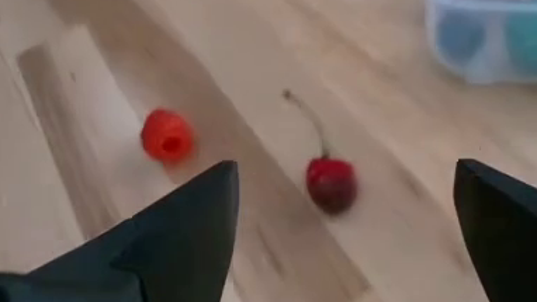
Operator: Along the gripper's forward direction, how far do the fingertips have left to the small red berry at (167, 136)? Measure in cm.
Robot: 9.0 cm
Operator: am i left of the small red berry at (167, 136)
(yes/no)
Robot: no
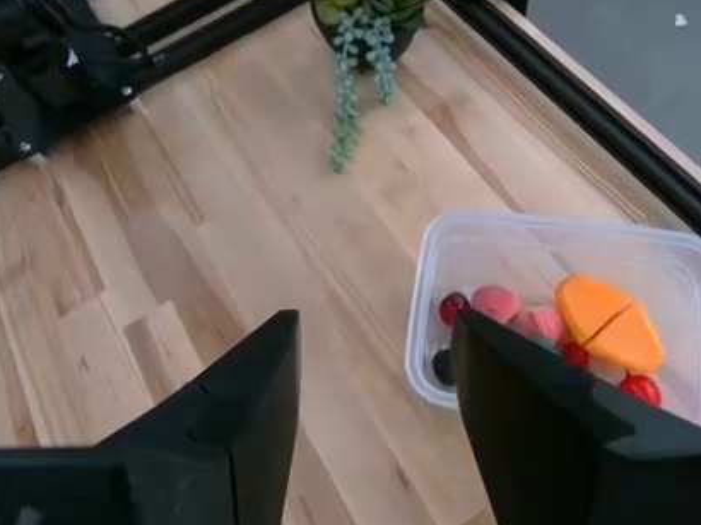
Operator: Along the gripper's forward direction, how far do the fingertips have left to the red fruit at (493, 298)? Measure in cm.
Robot: 24.8 cm
Operator: am i left of the red fruit at (493, 298)
(yes/no)
Robot: yes
